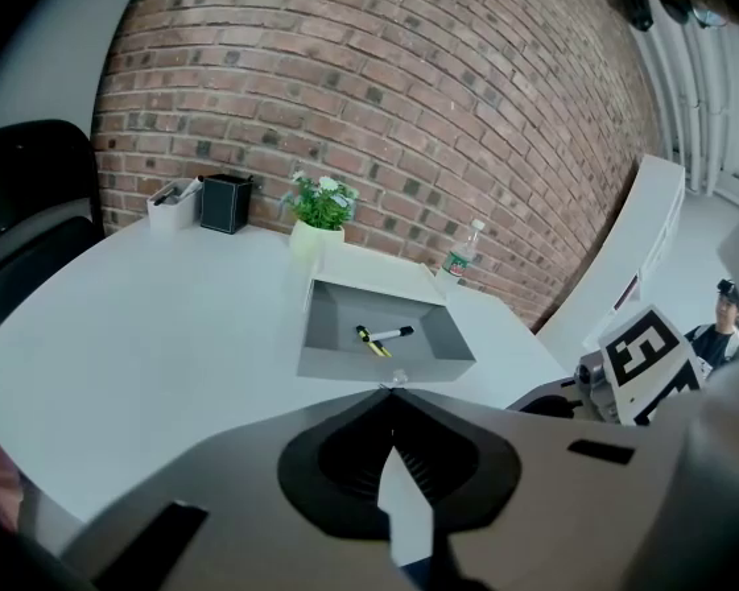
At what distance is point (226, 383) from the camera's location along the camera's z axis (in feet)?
0.58

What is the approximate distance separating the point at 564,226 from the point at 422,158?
75.5 cm

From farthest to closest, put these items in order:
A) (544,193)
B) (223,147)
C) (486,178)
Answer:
1. (544,193)
2. (486,178)
3. (223,147)

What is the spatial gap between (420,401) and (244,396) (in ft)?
0.60

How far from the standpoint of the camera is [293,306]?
1.012 feet

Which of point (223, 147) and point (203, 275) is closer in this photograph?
point (203, 275)

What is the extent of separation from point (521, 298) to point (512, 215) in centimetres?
49.7

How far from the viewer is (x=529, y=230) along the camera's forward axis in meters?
0.62

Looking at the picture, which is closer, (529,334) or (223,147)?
(223,147)

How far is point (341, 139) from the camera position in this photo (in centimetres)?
40.2

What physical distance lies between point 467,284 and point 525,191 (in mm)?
411

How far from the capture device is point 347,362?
206 mm

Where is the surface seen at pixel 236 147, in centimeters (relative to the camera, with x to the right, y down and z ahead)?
(-33.0, -35.4, 36.9)

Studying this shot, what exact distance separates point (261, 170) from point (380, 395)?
0.55 metres

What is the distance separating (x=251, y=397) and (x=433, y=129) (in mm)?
644

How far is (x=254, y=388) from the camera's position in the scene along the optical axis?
186 mm

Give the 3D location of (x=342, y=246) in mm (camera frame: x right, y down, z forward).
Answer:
(-52, -94, 373)

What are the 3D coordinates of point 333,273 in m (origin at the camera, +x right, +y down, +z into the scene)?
(-0.053, -0.031, 0.285)

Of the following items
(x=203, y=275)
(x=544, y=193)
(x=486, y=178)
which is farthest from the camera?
(x=544, y=193)

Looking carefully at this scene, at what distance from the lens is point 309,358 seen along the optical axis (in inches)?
7.64

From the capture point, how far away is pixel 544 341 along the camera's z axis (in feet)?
3.06

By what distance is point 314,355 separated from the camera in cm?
19.2
